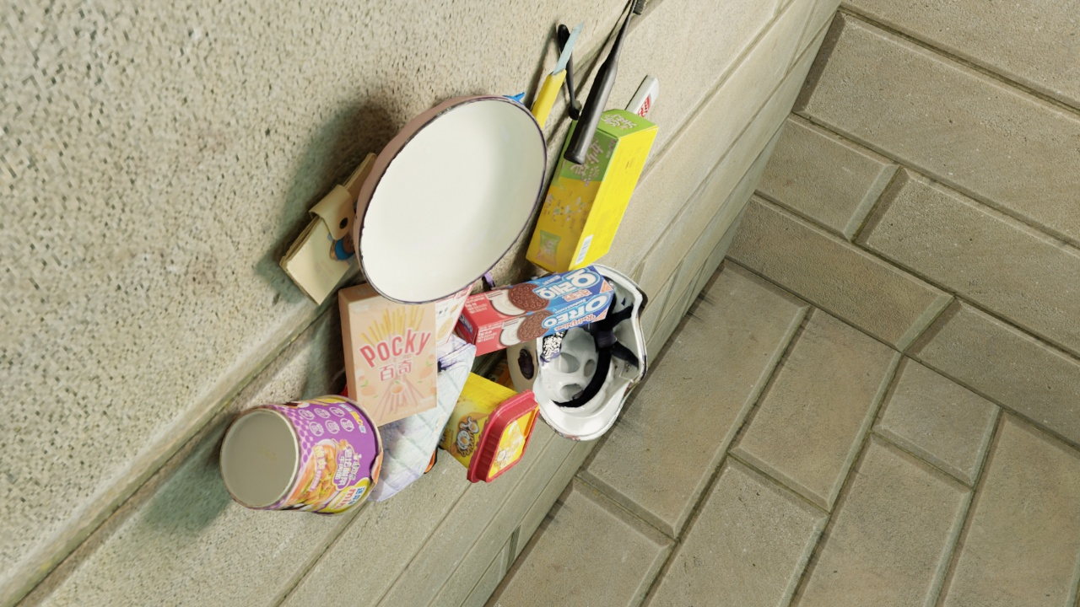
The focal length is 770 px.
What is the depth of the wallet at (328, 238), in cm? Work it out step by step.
Opposite edges: (376, 155), (297, 286)
True size ≈ 12.1 cm
Size in the image = √((376 - 297)² + (286 - 155)²) = 153 px
Depth = focal length · true size / size in the image = 770 · 12.1 / 153 = 60.9 cm
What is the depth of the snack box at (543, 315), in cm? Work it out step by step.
Opposite edges: (454, 331), (612, 287)
True size ≈ 21.0 cm
Size in the image = √((612 - 454)² + (331 - 287)²) = 164 px
Depth = focal length · true size / size in the image = 770 · 21.0 / 164 = 98.6 cm
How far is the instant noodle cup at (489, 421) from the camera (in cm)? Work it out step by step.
Opposite edges: (504, 385), (470, 481)
True size ≈ 13.2 cm
Size in the image = √((504 - 470)² + (481 - 385)²) = 102 px
Depth = focal length · true size / size in the image = 770 · 13.2 / 102 = 99.6 cm
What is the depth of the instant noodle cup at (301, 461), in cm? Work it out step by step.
Opposite edges: (219, 454), (383, 454)
True size ≈ 14.1 cm
Size in the image = 383 - 219 = 164 px
Depth = focal length · true size / size in the image = 770 · 14.1 / 164 = 66.2 cm
